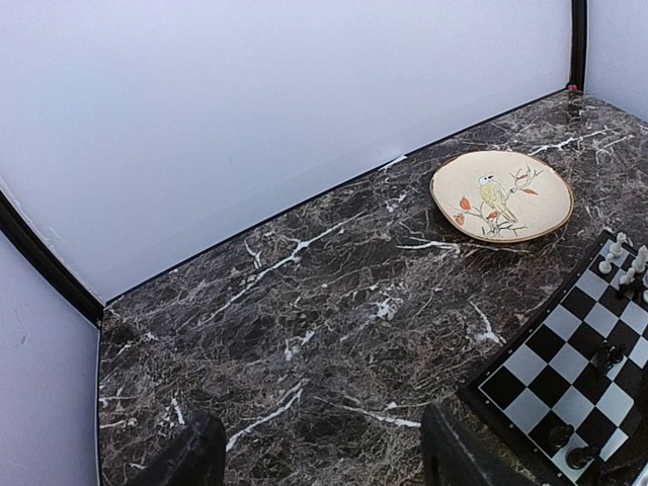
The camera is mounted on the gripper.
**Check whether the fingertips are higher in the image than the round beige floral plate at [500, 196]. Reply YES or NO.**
NO

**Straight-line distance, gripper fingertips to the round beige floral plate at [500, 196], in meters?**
0.435 meters

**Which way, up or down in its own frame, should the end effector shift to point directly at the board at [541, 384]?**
down

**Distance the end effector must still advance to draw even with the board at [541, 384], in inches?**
4.5 inches

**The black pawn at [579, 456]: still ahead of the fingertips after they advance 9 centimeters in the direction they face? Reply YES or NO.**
NO

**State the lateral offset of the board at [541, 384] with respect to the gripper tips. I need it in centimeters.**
right: 19.7 centimeters

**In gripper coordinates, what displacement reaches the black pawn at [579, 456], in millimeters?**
right: 208 millimeters; down: 143 millimeters; forward: 40 millimeters

